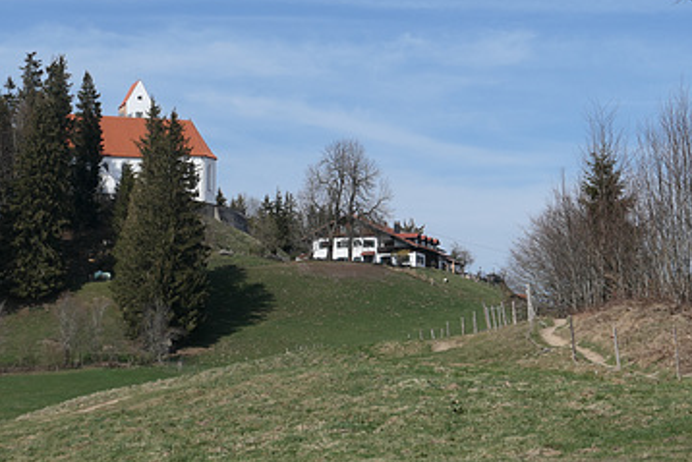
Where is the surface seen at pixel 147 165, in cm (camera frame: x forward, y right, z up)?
(7660, -1579, 527)

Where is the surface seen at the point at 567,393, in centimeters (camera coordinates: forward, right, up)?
(2803, 644, -470)

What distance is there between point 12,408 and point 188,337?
1062 inches

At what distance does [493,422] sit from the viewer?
83.5 ft

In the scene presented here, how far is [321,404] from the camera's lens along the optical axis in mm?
30570

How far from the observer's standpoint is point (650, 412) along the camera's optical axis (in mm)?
24103

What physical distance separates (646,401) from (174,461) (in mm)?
12609

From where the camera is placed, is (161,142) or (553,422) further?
(161,142)

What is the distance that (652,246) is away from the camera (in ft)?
155

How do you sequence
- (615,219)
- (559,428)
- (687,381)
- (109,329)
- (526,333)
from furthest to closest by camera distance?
(109,329), (615,219), (526,333), (687,381), (559,428)

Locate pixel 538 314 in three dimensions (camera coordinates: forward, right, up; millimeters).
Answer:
(61942, 12416, -5342)

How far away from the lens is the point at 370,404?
29440mm

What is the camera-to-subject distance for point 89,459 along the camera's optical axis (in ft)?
90.9

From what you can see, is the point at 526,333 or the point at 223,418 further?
the point at 526,333

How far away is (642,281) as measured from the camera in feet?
165

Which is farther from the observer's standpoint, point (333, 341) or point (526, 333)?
point (333, 341)

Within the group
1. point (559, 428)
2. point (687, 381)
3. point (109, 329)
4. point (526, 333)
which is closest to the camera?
point (559, 428)

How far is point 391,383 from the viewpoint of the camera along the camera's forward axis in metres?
32.2

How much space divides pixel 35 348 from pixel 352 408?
146 ft

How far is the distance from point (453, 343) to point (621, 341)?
1252 centimetres

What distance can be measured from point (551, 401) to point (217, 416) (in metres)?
10.8

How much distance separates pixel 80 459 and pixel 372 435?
861cm

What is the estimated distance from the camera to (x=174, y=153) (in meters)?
77.3
